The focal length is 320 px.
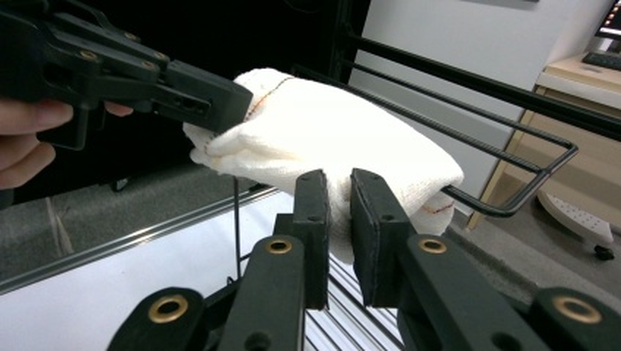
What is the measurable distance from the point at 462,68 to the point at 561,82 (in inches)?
12.89

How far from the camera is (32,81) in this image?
11.0 cm

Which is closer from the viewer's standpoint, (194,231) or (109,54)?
(109,54)

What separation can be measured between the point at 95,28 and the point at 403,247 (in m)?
0.17

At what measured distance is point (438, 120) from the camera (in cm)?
138.7

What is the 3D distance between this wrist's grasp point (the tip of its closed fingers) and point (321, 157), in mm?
15

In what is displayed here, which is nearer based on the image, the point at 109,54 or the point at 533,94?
the point at 109,54

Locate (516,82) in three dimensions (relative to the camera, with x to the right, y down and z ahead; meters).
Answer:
(0.724, -0.326, 1.108)

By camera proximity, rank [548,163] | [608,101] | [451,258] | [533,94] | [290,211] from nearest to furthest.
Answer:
[451,258], [290,211], [533,94], [608,101], [548,163]

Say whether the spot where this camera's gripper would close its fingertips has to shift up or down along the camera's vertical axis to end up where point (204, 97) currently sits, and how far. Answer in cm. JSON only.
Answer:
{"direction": "up", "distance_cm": 4.3}

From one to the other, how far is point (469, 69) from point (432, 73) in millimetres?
282

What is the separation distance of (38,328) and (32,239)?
1.17 metres

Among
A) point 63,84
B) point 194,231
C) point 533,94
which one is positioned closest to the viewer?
point 63,84

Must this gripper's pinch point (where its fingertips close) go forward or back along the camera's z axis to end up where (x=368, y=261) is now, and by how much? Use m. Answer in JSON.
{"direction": "back", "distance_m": 0.033}

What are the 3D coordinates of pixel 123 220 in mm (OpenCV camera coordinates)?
(-772, 186, 1314)

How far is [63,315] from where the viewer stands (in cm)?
33.2

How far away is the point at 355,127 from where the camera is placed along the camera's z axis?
129 mm

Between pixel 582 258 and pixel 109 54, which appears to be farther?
pixel 582 258

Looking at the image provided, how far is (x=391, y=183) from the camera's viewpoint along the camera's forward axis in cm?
10.1

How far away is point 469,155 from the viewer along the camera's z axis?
133.1cm

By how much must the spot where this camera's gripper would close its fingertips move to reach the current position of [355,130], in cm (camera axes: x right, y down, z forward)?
(0.9, -2.4, 1.4)

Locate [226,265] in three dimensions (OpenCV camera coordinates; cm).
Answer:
(-10.7, 11.6, 40.8)

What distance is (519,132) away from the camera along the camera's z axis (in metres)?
1.17

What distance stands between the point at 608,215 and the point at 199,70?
1.41 meters

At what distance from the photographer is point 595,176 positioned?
1.06m

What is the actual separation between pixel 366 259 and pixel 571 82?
4.107ft

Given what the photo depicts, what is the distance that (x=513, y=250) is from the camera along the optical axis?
4.480 feet
